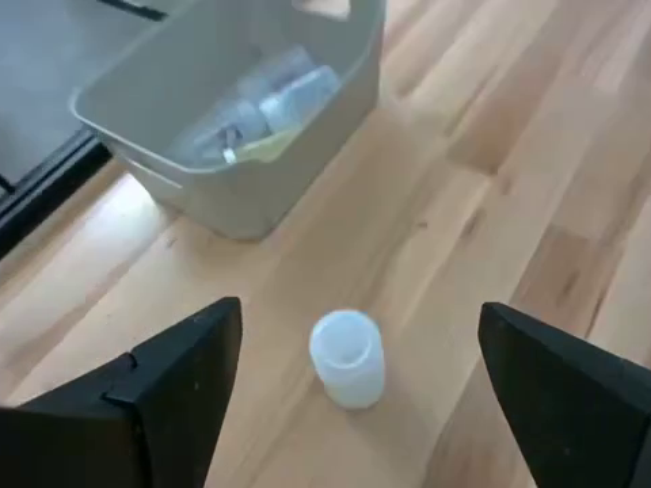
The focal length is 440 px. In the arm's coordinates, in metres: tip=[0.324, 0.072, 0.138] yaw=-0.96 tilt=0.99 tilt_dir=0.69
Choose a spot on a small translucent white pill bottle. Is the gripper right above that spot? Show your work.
Small translucent white pill bottle: pixel (346, 351)
Going straight down, the gripper lands at: (381, 448)
Offset right in the image ≈ -0.012 m
Offset up in the image ≈ 0.027 m
Image right, in the arm's axes = (cos(yaw), sin(yaw)) = (cos(-0.96), sin(-0.96)) = (0.574, -0.819)
Image up, in the arm's axes = (-sin(yaw), cos(yaw)) = (0.819, 0.574)
Move = offset right · image right + offset up · image up = -0.012 · (0.574, -0.819) + 0.027 · (0.819, 0.574) = (0.015, 0.025) m
Target = tip + move = (0.324, 0.072) + (0.015, 0.025) = (0.339, 0.097) m
Distance to move = √(0.015² + 0.025²) = 0.029 m
Lined up (within 0.02 m)? 0.029 ≥ 0.02, so no
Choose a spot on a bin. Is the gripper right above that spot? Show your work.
Bin: pixel (166, 82)
Going straight down, the gripper lands at: (381, 448)
Offset right in the image ≈ -0.143 m
Offset up in the image ≈ 0.247 m
Image right, in the arm's axes = (cos(yaw), sin(yaw)) = (cos(-0.96), sin(-0.96)) = (0.574, -0.819)
Image up, in the arm's axes = (-sin(yaw), cos(yaw)) = (0.819, 0.574)
Move = offset right · image right + offset up · image up = -0.143 · (0.574, -0.819) + 0.247 · (0.819, 0.574) = (0.120, 0.259) m
Target = tip + move = (0.324, 0.072) + (0.120, 0.259) = (0.444, 0.331) m
Distance to move = √(0.120² + 0.259²) = 0.285 m
Lined up (within 0.02 m)? 0.285 ≥ 0.02, so no
